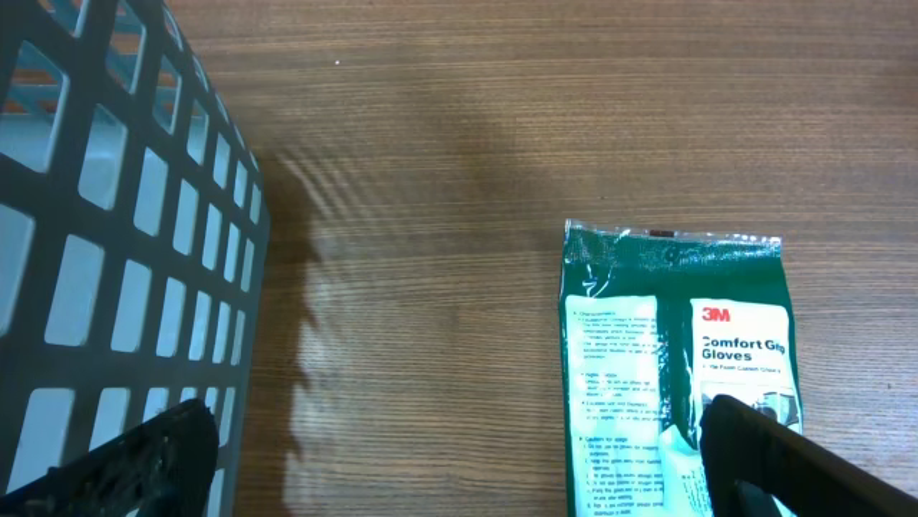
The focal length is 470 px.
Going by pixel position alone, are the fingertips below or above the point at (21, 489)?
above
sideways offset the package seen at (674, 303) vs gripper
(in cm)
12.3 centimeters to the right
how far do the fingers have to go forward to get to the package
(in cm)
15.8 centimeters
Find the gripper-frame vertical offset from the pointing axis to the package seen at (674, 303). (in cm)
6.8 centimeters down
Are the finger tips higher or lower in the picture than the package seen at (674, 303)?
lower
